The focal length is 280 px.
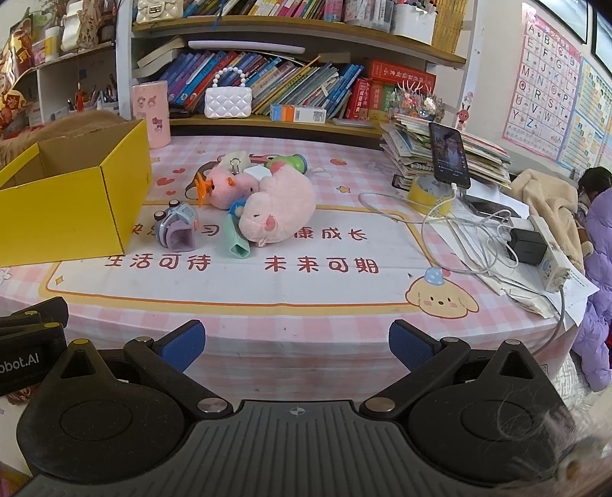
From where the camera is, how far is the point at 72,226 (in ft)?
0.857

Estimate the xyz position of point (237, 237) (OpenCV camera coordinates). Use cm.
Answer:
(-6.6, -1.9, 32.1)

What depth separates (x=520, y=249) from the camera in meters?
0.356

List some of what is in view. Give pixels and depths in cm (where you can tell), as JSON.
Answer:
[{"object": "mint green tube", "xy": [237, 239], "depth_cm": 31.8}, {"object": "pink plush pig", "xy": [281, 207], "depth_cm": 32.3}, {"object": "power strip", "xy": [551, 252]}, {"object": "propped phone", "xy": [450, 155], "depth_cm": 47.1}, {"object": "green toy", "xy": [291, 163]}, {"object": "purple-grey toy car", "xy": [178, 226], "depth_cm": 30.8}]

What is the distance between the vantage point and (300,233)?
37.8 cm

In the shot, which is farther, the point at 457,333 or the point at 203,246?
the point at 203,246

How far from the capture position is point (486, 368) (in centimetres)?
6.2

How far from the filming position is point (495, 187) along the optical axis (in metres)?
0.535

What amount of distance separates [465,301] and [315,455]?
337 mm

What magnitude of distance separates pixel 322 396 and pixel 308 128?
646mm

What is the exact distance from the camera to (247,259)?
1.079ft

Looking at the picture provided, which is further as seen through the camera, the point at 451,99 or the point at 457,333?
the point at 451,99

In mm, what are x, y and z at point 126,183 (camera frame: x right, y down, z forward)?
(-219, -91, 317)

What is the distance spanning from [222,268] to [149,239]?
0.379 ft

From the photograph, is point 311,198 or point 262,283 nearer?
point 262,283

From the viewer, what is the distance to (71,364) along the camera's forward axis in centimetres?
6.3

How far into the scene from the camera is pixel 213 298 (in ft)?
0.914

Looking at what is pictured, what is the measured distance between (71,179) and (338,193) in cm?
40.5
